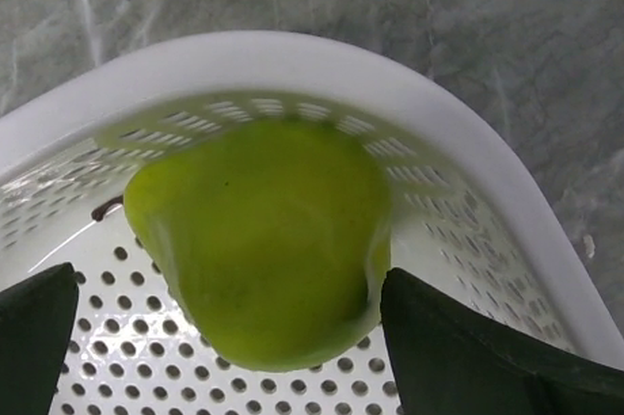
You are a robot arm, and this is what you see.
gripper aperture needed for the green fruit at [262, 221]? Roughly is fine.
7 cm.

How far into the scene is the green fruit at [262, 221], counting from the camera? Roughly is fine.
13 cm.

